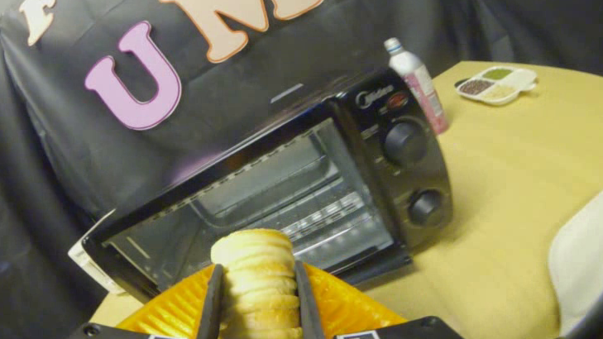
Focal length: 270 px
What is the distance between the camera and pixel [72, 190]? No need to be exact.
Approx. 74 centimeters

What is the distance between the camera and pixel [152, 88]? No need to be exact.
Approx. 64 centimeters

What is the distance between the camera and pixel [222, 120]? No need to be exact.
Approx. 69 centimeters

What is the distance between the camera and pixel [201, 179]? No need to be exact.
Approx. 20 centimeters

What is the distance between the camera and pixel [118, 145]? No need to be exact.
Approx. 70 centimeters

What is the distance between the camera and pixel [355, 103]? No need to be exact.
Approx. 19 centimeters

